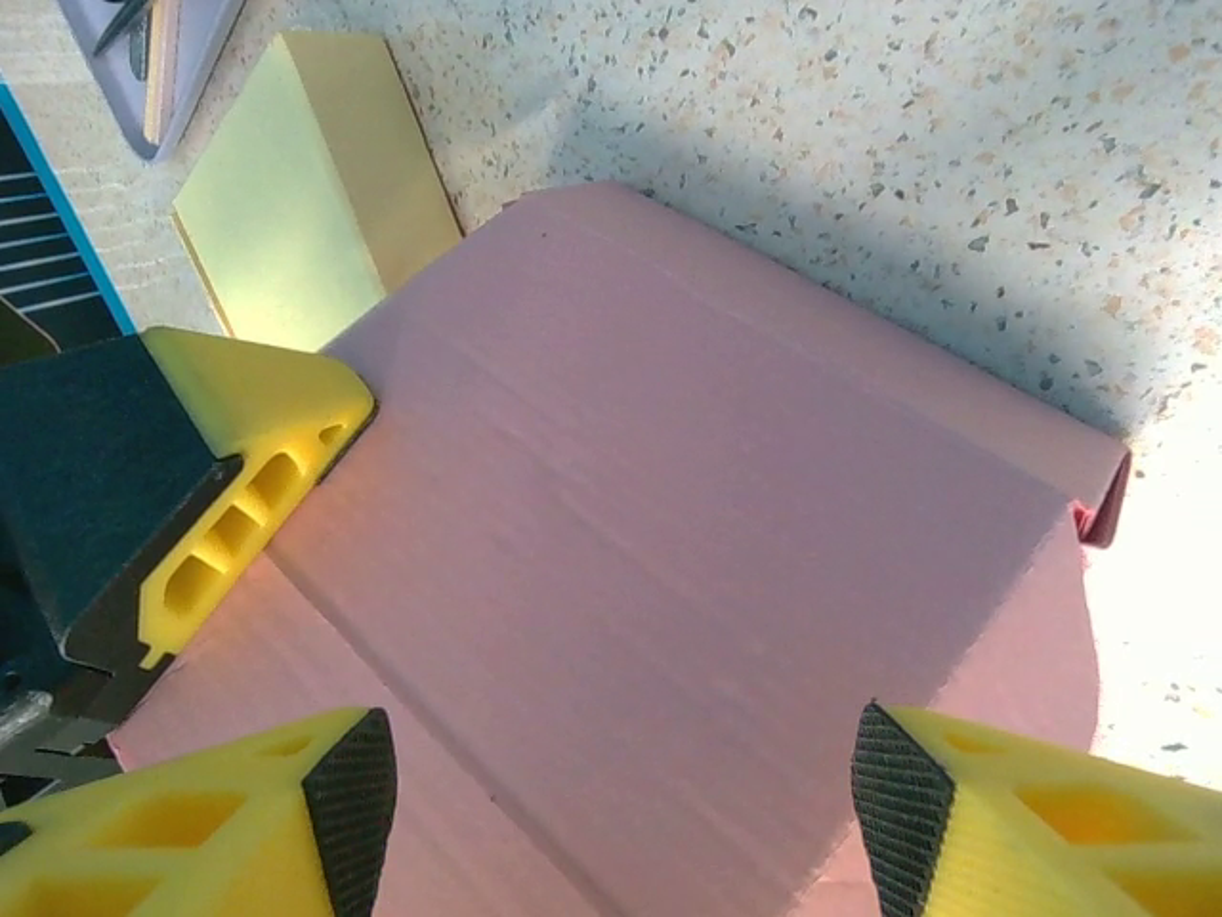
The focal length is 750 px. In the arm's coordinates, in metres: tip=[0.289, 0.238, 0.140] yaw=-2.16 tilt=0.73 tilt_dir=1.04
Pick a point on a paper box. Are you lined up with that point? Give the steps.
Paper box: pixel (663, 511)
Spot straight below the gripper: (845, 541)
Error right in the image ~ -0.030 m
Error up in the image ~ 0.000 m
Image right, in the arm's axes = (cos(yaw), sin(yaw)) = (cos(-2.16), sin(-2.16)) = (-0.556, -0.831)
Image up, in the arm's axes = (-sin(yaw), cos(yaw)) = (0.831, -0.556)
Move = error right * image right + error up * image up = -0.030 * (-0.556, -0.831) + 0.000 * (0.831, -0.556) = (0.017, 0.025) m
New position = tip + move = (0.289, 0.238) + (0.017, 0.025) = (0.306, 0.263) m
Length of the move = sqrt(0.017**2 + 0.025**2) = 0.030 m
Lined up (within 0.02 m)? 0.030 >= 0.02, so no
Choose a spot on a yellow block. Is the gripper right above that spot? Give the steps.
Yellow block: pixel (312, 209)
Spot straight below the gripper: (845, 541)
Error right in the image ~ -0.221 m
Error up in the image ~ 0.030 m
Image right, in the arm's axes = (cos(yaw), sin(yaw)) = (cos(-2.16), sin(-2.16)) = (-0.556, -0.831)
Image up, in the arm's axes = (-sin(yaw), cos(yaw)) = (0.831, -0.556)
Move = error right * image right + error up * image up = -0.221 * (-0.556, -0.831) + 0.030 * (0.831, -0.556) = (0.148, 0.167) m
New position = tip + move = (0.289, 0.238) + (0.148, 0.167) = (0.437, 0.405) m
Length of the move = sqrt(0.148**2 + 0.167**2) = 0.223 m
Lined up (within 0.02 m)? 0.223 >= 0.02, so no
